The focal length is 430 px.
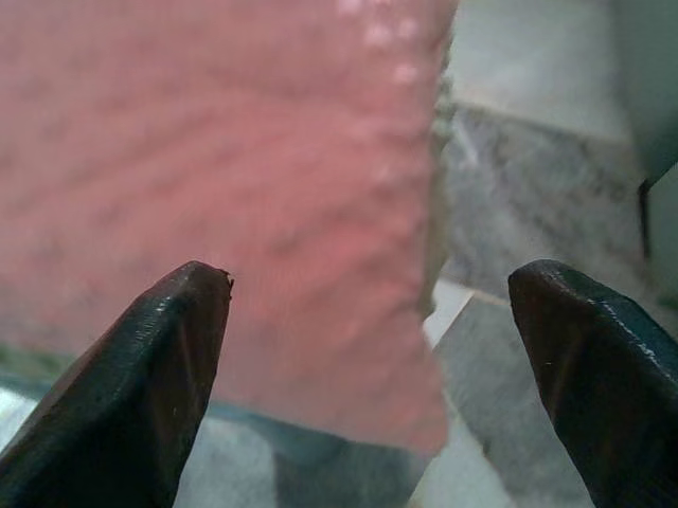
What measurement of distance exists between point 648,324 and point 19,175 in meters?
0.178

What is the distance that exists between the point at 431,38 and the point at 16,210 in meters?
0.181

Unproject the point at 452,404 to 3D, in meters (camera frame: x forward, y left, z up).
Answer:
(0.511, -0.131, -0.186)

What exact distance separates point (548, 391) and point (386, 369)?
0.222 ft

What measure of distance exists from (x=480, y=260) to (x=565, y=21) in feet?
1.781

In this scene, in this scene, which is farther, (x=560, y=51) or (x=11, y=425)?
(x=560, y=51)

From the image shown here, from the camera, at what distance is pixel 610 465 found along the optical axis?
2.70 inches

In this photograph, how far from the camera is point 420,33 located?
0.193 metres

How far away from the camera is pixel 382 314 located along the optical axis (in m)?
0.147

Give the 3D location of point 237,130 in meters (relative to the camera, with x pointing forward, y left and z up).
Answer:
(0.154, 0.037, 0.042)

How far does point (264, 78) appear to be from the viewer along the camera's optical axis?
16.3 cm

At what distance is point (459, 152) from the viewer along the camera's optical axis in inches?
26.76

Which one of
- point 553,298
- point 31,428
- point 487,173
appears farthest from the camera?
point 487,173

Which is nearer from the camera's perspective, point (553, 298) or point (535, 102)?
point (553, 298)

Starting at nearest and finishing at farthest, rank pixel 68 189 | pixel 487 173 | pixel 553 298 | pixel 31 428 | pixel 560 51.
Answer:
pixel 31 428
pixel 553 298
pixel 68 189
pixel 487 173
pixel 560 51

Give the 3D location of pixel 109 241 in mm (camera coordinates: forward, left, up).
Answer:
(140, 76, 2)

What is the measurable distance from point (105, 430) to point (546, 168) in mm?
708

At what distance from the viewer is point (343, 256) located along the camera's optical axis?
145mm

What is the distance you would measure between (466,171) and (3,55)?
59.6 cm

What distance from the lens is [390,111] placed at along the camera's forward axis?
0.169m

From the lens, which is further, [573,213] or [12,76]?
[573,213]

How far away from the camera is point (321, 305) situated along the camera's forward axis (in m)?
0.142

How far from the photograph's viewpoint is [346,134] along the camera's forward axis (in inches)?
6.29
